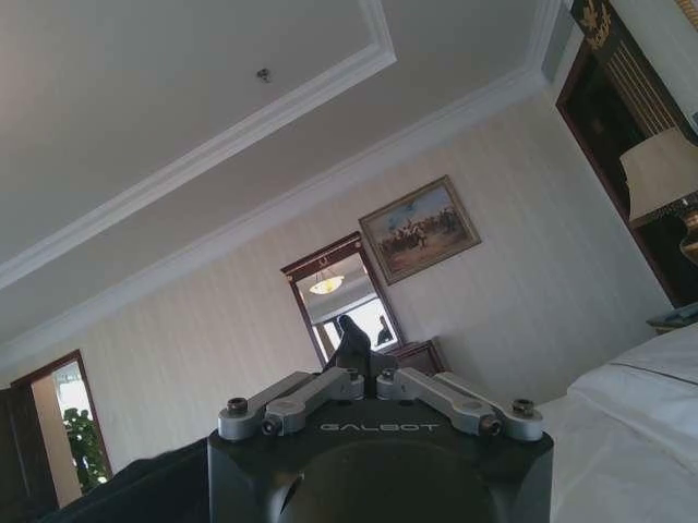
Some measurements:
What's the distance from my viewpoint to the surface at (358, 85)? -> About 2.70 metres.
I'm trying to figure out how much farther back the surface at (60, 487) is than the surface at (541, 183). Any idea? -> Roughly 1.04 metres.
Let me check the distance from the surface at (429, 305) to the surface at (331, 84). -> roughly 1.76 metres
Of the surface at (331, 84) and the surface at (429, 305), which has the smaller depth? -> The surface at (331, 84) is closer to the camera.
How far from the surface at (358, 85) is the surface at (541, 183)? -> Best guess: 1.57 metres.
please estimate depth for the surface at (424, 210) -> The camera is 3.41 metres from the surface at (424, 210).
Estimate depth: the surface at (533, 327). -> The camera is 3.11 metres from the surface at (533, 327).
